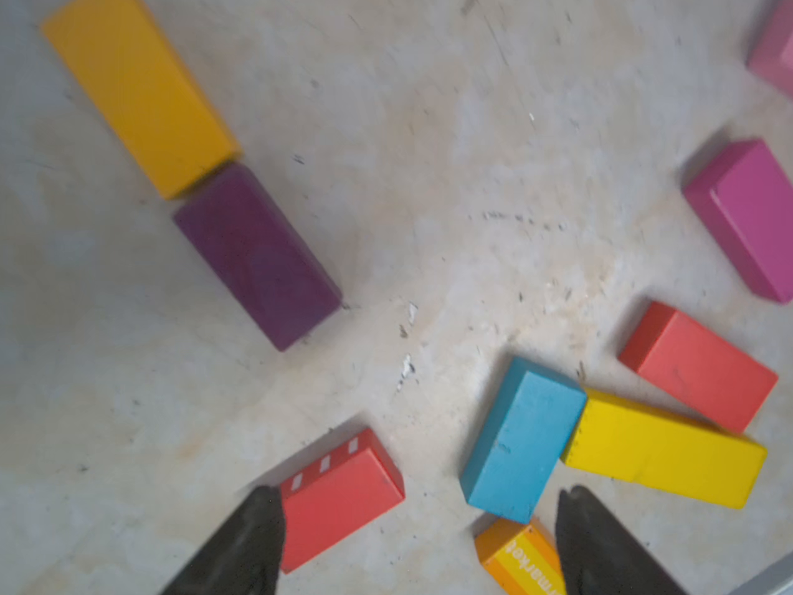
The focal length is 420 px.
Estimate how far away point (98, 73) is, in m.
0.131
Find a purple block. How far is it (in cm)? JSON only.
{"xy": [256, 255], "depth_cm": 14.6}
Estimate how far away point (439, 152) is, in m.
0.159
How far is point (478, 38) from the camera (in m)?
0.154
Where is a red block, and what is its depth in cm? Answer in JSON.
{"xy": [340, 498], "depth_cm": 16.5}
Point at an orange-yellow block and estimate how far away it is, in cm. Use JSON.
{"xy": [140, 86], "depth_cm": 13.2}
